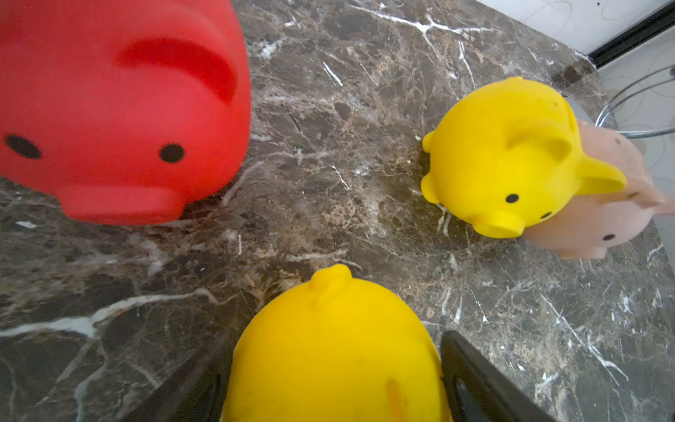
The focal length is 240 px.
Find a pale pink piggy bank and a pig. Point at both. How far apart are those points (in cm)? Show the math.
Pale pink piggy bank: pixel (598, 222), depth ≈ 18.9 cm
Pig: pixel (512, 166), depth ≈ 15.4 cm
Offset across the image ≈ 10.3 cm
Depth offset = 18.9 - 15.4 = 3.5 cm
Total distance = √(offset across the image² + depth offset²) = √(10.3² + 3.5²) = 10.9 cm
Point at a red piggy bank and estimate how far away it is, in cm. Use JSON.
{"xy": [125, 82], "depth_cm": 6.8}
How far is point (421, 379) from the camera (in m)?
0.08
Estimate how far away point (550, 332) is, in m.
0.26
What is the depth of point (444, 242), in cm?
22.9
